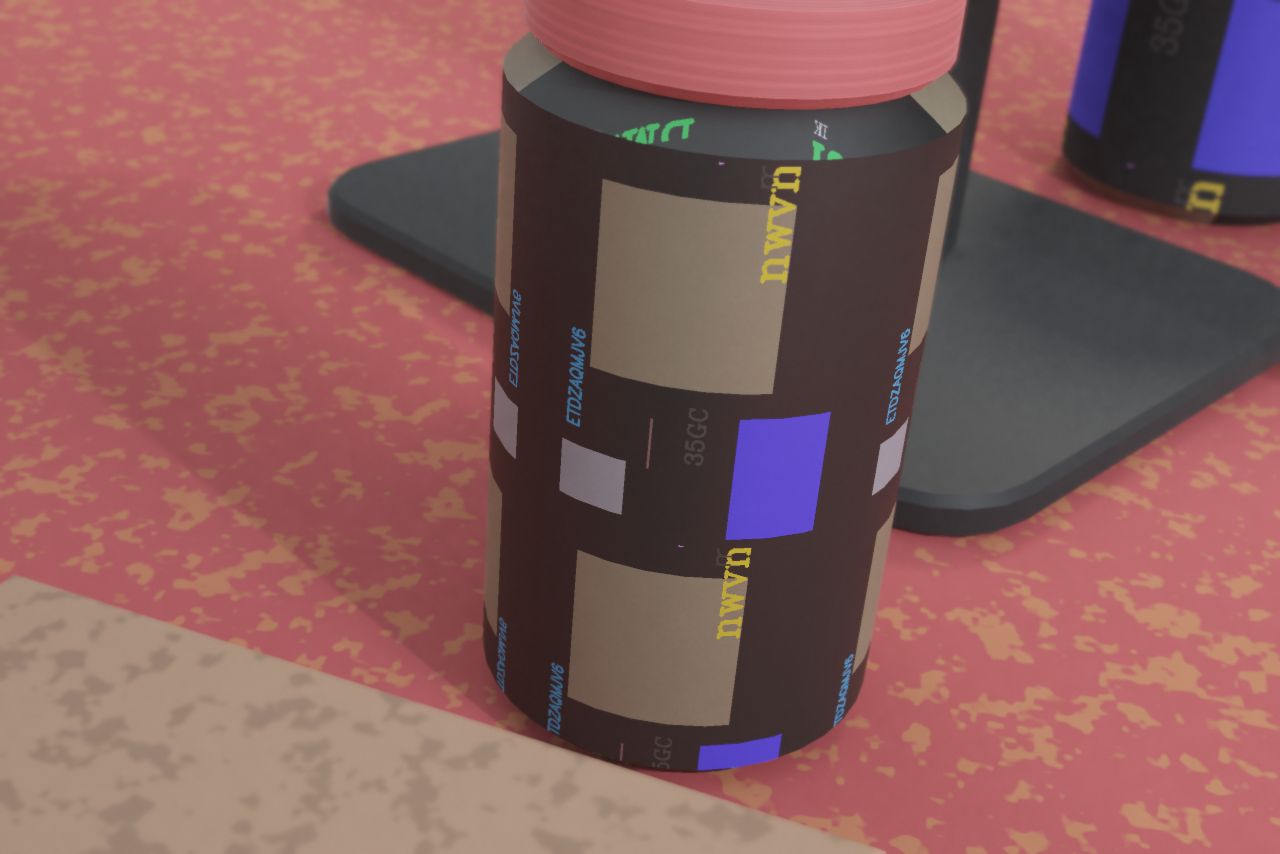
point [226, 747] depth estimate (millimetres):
137
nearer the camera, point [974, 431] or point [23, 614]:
point [23, 614]
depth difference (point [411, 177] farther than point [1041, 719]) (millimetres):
167
